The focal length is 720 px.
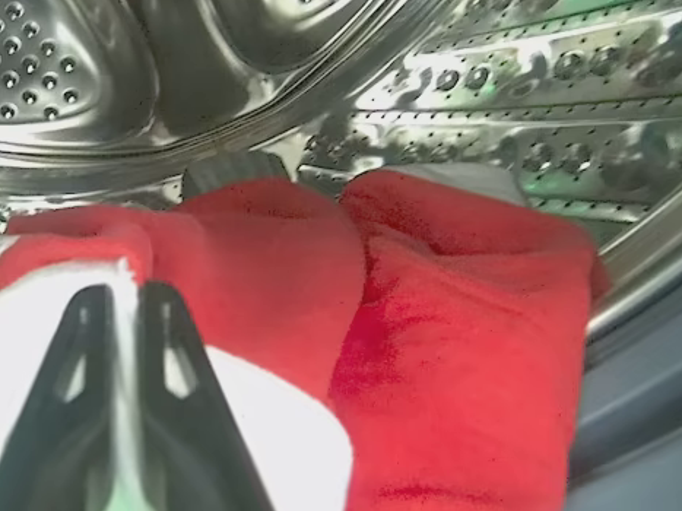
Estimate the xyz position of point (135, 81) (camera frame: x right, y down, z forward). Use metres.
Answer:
(-0.118, -0.103, 0.402)

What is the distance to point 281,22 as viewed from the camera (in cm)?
39.9

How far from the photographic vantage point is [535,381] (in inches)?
6.35

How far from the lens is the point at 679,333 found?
0.172m

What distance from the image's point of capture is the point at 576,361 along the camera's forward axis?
17.3 cm

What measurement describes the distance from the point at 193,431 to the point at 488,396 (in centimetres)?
9.1

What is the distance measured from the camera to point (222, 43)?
0.399 m

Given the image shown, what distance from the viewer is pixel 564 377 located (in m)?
0.168

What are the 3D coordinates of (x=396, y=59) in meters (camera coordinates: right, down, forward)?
(0.029, -0.104, 0.392)

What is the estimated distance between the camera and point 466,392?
155 millimetres

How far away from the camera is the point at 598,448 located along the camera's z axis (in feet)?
0.559

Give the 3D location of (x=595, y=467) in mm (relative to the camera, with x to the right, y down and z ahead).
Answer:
(52, 45, 169)

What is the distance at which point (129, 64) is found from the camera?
1.299 ft
